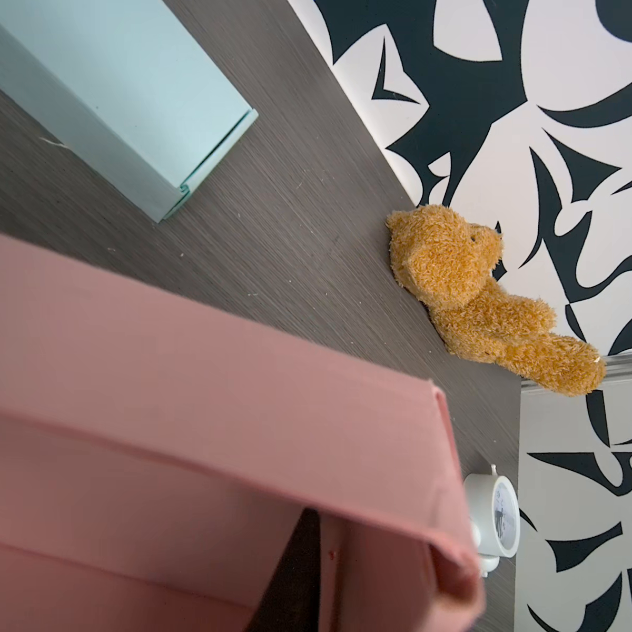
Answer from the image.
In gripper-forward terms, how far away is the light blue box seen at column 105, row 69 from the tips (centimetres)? 17.8 centimeters along the approach axis.
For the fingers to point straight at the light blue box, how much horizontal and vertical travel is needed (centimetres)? Shift 13.8 centimeters to the left and 11.6 centimeters up.
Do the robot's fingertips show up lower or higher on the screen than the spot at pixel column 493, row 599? In the shot, the robot's fingertips appear higher than the spot at pixel column 493, row 599.
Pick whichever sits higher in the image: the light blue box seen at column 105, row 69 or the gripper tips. The light blue box seen at column 105, row 69 is higher in the image.
